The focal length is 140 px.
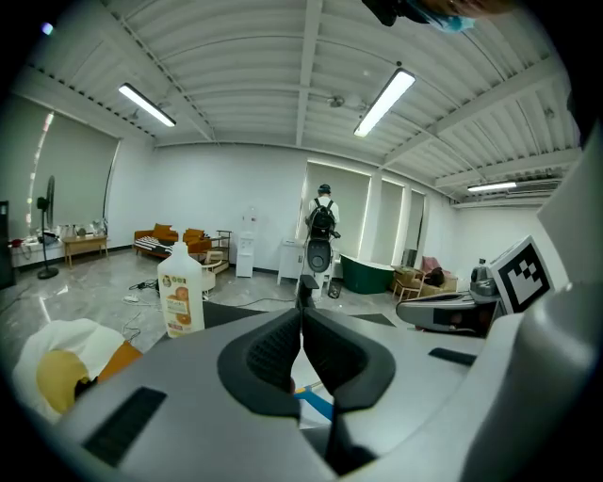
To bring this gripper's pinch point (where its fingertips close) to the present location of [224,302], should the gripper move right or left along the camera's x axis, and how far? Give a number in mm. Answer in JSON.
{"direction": "left", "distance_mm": 1068}

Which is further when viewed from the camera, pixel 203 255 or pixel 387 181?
pixel 387 181

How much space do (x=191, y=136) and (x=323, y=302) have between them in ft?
15.88

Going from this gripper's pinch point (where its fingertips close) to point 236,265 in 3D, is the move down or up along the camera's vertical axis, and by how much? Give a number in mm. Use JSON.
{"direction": "down", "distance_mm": 480}

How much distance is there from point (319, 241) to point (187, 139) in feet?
13.27

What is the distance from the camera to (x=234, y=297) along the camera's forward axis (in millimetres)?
1928

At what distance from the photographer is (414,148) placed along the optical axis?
2023 millimetres

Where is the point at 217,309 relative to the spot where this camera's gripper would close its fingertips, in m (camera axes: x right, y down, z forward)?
(-0.348, 0.237, 0.386)

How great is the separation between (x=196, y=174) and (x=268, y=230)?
2.31 meters

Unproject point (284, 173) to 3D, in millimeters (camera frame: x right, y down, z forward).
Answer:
(-392, -1491, 3123)

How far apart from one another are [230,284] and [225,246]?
3.588 ft

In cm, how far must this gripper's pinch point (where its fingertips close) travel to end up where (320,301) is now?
249.6

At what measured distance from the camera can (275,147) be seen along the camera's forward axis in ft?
9.98

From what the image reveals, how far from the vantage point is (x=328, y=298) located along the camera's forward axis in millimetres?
2487

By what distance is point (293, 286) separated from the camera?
276.2 cm

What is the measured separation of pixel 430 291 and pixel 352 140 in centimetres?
350.3

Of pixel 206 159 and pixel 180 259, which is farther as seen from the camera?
pixel 206 159

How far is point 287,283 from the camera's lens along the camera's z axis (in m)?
2.85

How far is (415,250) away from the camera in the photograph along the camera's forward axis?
3.80m

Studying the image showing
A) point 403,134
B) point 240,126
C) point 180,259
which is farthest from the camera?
point 240,126

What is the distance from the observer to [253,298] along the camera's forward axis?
6.673 feet

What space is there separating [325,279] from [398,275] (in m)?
1.74

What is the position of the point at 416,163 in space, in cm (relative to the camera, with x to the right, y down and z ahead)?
(291.1, -188.3, 276.4)

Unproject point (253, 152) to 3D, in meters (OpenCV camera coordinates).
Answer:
(-1.116, -2.044, 2.999)

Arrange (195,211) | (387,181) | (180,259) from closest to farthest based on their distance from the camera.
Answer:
(180,259)
(195,211)
(387,181)

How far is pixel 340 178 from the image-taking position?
3369 millimetres
